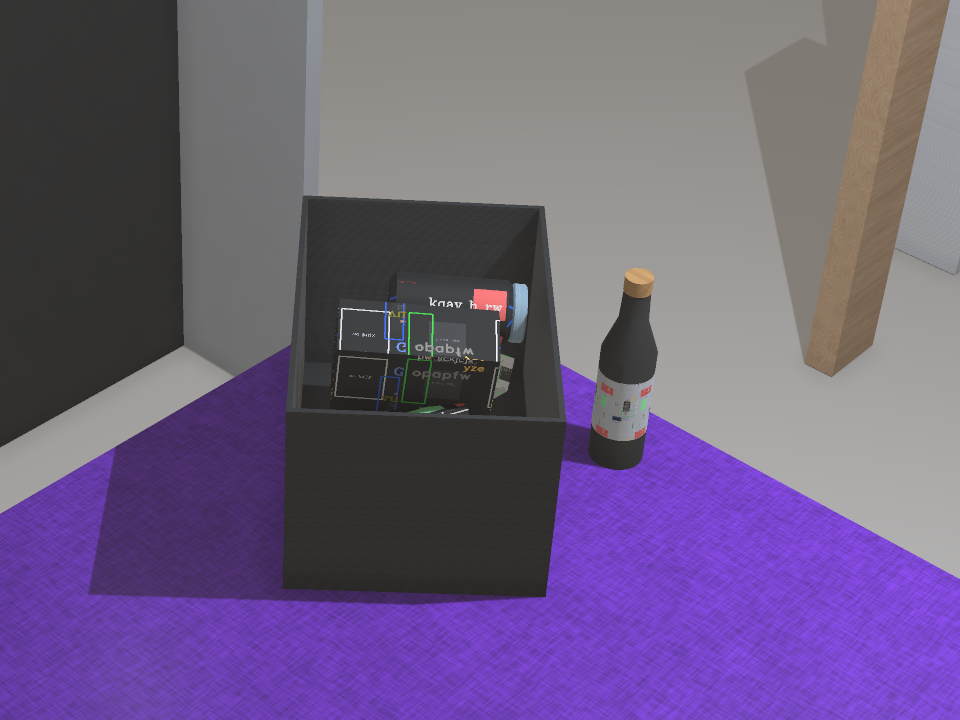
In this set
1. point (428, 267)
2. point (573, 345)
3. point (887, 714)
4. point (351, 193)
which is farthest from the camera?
point (351, 193)

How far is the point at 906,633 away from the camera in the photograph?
2.019 meters

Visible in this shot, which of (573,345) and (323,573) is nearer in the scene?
(323,573)

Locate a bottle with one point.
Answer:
[625,379]

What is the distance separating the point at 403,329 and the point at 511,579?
0.268 m

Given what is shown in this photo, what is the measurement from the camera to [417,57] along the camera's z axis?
473.8cm

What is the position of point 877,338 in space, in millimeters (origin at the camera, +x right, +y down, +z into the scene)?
(766, -41, 3936)

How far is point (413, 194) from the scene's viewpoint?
424.6 cm

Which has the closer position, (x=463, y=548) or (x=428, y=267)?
(x=463, y=548)

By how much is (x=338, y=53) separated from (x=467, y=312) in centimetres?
280.4

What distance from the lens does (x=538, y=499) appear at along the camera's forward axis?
1951 mm

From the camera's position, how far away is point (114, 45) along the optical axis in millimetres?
3278

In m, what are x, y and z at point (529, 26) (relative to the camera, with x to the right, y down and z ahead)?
(0.119, -0.801, 4.905)

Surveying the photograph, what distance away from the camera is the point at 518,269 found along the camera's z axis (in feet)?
7.363

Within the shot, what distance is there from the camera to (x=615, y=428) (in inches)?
85.19

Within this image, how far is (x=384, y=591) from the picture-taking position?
2.015 m

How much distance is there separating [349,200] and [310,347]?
0.200 metres

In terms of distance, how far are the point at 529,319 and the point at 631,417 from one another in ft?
0.613
